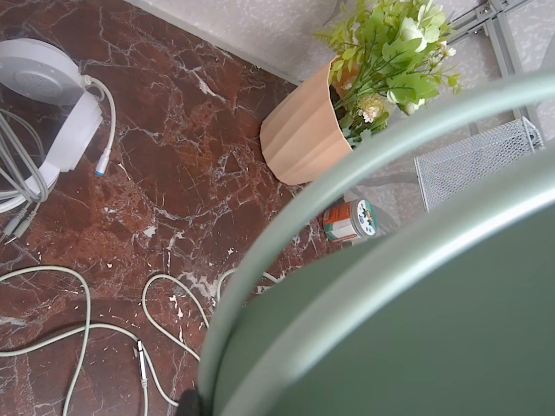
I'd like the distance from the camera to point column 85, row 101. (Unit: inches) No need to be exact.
13 inches
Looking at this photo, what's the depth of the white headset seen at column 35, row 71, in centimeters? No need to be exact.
33 centimeters
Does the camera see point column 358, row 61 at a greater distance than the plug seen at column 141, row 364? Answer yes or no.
yes
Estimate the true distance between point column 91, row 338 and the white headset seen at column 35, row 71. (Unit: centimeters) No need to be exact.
30 centimeters
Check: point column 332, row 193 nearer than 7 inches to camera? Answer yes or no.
yes
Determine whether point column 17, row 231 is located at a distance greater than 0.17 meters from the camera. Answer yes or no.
yes
